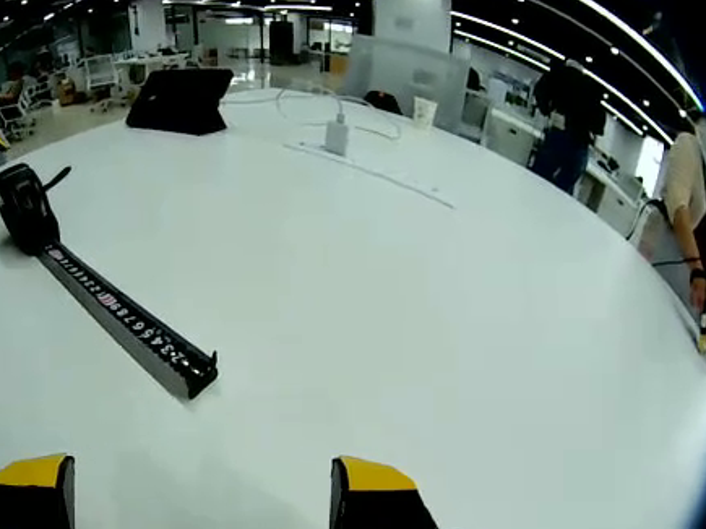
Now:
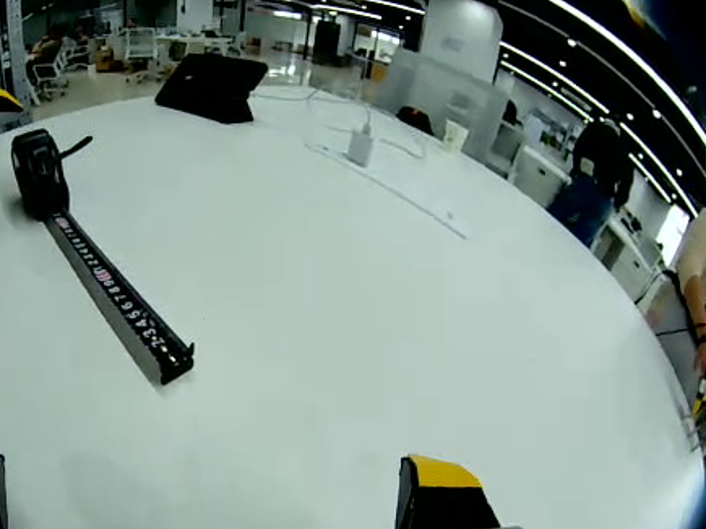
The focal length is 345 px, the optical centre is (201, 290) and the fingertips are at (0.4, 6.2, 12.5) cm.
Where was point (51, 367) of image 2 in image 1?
[69, 398]
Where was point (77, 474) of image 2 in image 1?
[111, 495]
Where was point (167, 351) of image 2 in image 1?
[189, 364]
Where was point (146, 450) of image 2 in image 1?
[184, 466]
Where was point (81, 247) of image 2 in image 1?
[80, 275]
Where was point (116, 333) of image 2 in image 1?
[131, 355]
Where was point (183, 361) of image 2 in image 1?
[207, 372]
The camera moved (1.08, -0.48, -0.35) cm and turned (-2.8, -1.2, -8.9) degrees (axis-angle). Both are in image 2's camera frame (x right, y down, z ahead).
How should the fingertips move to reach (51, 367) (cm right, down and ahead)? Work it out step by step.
In image 1: (69, 398)
Lens distortion: too large to triangulate
Estimated depth ≈ 21.0 cm
Right of the camera ≈ -10.0 cm
Down from the camera ≈ 5.1 cm
From the fingertips = (right, down, depth) - fingertips = (-10.0, 5.1, 21.0) - (0.4, 6.2, 12.5) = (-10.4, -1.1, 8.5) cm
Between the fingers? no
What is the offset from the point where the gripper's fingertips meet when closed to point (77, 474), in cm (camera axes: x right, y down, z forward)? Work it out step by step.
In image 1: (111, 495)
Lens distortion: too large to triangulate
Estimated depth ≈ 16.2 cm
Right of the camera ≈ -6.9 cm
Down from the camera ≈ 10.2 cm
From the fingertips = (right, down, depth) - fingertips = (-6.9, 10.2, 16.2) - (0.4, 6.2, 12.5) = (-7.3, 4.0, 3.7) cm
Between the fingers? no
